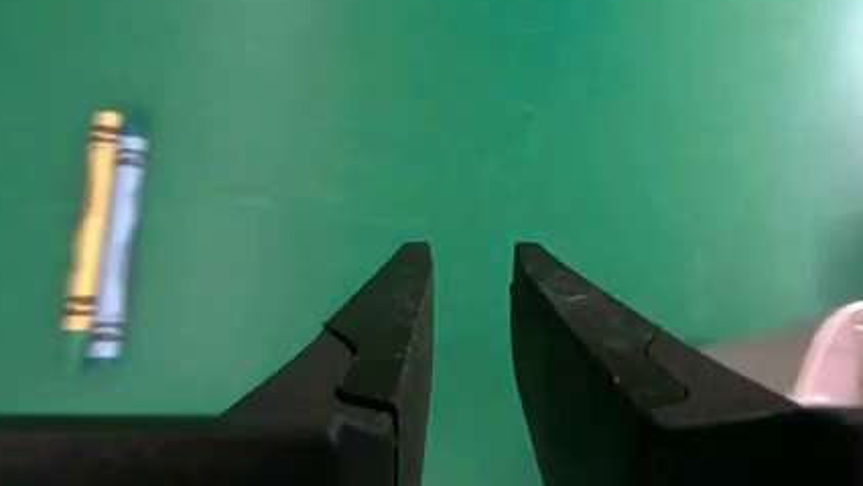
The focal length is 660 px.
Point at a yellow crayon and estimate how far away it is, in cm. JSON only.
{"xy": [106, 123], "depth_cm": 23.8}
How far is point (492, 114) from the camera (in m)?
0.269
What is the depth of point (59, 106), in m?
0.239
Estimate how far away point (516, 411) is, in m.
0.237
